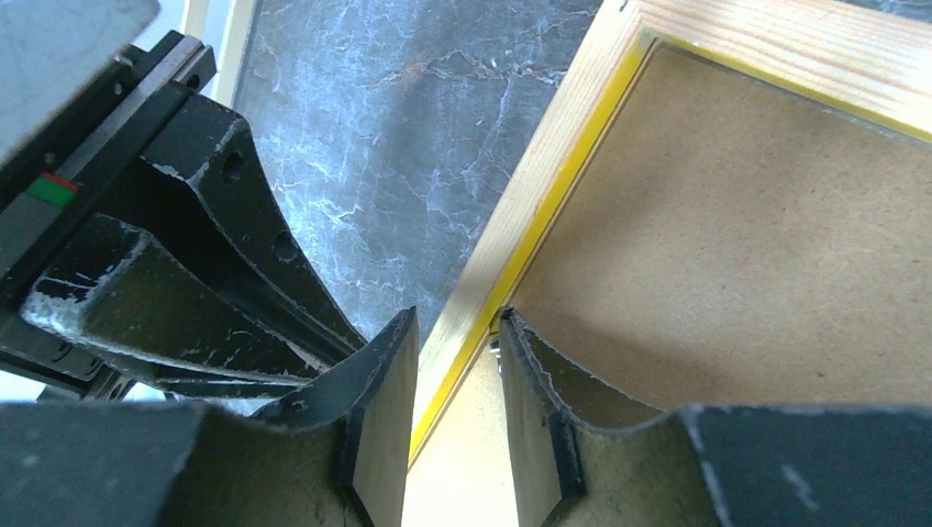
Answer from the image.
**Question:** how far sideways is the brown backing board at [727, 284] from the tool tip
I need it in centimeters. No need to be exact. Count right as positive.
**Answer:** 6

